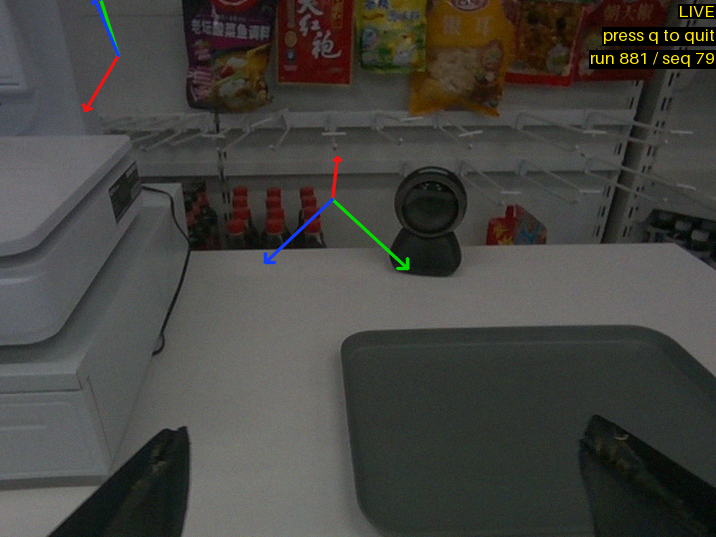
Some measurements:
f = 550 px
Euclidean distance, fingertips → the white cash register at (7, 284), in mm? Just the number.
310

